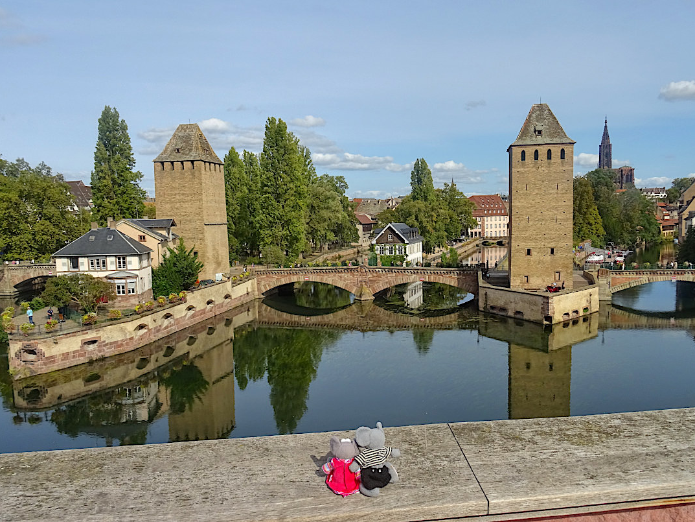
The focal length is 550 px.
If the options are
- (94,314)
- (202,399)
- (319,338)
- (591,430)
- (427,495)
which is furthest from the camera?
(319,338)

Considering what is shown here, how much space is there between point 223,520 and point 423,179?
246ft

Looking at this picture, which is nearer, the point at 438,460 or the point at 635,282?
the point at 438,460

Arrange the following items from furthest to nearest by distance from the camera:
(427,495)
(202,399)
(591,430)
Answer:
1. (202,399)
2. (591,430)
3. (427,495)

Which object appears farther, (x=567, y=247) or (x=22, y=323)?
(x=567, y=247)

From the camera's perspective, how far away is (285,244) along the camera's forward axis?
4764cm

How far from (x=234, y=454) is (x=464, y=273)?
3570 cm

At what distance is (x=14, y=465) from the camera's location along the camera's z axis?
528cm

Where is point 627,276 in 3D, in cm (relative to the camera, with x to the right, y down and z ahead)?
(2059, 114, 3924)

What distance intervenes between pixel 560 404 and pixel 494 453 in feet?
57.1

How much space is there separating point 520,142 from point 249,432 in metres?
25.4

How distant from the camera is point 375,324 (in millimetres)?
35892

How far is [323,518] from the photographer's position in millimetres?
4117

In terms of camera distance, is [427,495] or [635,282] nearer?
[427,495]

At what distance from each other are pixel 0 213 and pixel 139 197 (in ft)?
35.5

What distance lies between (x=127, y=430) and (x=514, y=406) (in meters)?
14.1

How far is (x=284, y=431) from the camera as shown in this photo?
18478mm

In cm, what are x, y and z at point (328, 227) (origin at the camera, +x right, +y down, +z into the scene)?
(-202, -356, 5770)

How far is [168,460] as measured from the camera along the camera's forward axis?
17.3 ft

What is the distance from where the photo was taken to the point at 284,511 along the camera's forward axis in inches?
166

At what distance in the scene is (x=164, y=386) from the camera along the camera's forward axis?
2423 centimetres

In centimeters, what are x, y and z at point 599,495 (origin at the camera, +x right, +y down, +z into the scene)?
(194, 180, 413)

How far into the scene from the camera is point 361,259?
2332 inches
